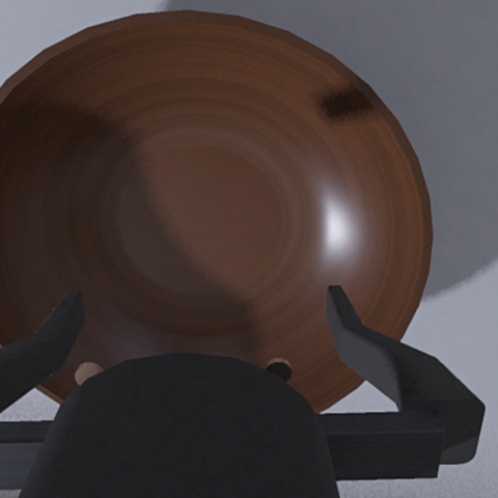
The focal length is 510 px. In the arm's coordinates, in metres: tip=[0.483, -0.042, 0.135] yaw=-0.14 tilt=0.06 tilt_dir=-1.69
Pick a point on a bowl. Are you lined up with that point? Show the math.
Bowl: pixel (190, 199)
Where the gripper would land: (212, 216)
Gap right in the image ~ -0.009 m
Gap up in the image ~ 0.007 m
Image right, in the arm's axes = (cos(yaw), sin(yaw)) = (cos(-0.14), sin(-0.14)) = (0.990, -0.140)
Image up, in the arm's axes = (-sin(yaw), cos(yaw)) = (0.140, 0.990)
Move = gap right * image right + gap up * image up = -0.009 * (0.990, -0.140) + 0.007 * (0.140, 0.990) = (-0.008, 0.008) m
Goal = tip + move = (0.483, -0.042) + (-0.008, 0.008) = (0.475, -0.034) m
Length of the move = sqrt((-0.008)**2 + 0.008**2) = 0.011 m
Lined up (within 0.02 m)? 0.011 < 0.02, so yes
